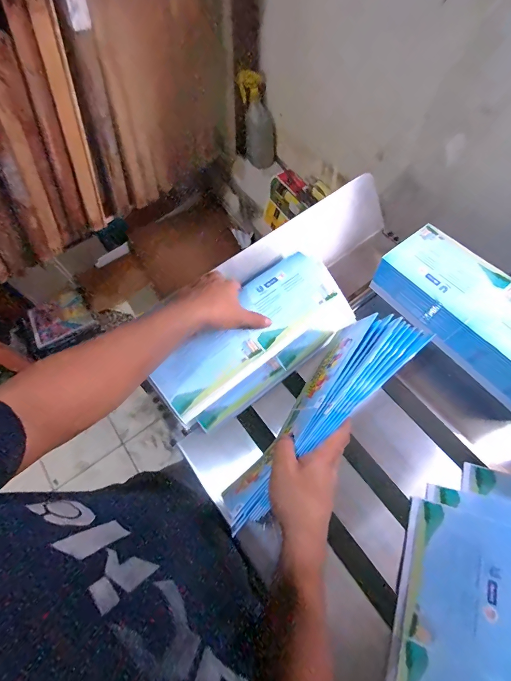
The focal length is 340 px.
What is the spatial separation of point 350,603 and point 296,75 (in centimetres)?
118.2

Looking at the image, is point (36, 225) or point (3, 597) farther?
point (36, 225)

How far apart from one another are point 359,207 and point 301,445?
0.470 metres

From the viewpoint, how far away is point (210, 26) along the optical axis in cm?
81.1

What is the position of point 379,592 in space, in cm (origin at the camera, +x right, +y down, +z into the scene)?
(15.8, 32.2, 42.9)

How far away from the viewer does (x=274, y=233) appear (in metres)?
0.564

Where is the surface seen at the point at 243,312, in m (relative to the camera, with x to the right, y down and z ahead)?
(-0.017, -0.040, 0.472)

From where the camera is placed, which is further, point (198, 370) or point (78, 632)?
point (198, 370)

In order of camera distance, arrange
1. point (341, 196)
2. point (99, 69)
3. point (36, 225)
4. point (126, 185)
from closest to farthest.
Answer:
point (341, 196) → point (99, 69) → point (36, 225) → point (126, 185)

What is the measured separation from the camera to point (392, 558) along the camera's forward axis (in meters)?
0.439

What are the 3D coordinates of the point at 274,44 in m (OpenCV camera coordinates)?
(0.052, -0.792, 0.899)

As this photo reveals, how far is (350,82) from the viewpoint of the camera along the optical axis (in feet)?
2.518

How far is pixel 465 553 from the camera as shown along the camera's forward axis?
411 mm

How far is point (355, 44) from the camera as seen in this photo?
0.717 metres

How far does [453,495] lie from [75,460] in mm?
1340

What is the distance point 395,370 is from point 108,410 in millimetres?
350

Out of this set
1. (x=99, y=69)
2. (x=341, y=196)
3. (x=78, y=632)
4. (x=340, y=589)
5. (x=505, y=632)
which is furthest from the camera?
(x=99, y=69)

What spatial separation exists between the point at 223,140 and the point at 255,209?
275 mm

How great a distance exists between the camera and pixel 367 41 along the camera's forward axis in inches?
27.13

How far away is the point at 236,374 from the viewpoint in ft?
1.601

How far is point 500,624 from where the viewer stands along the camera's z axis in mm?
375

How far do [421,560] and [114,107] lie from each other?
115.7cm

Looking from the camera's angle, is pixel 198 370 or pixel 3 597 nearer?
pixel 3 597
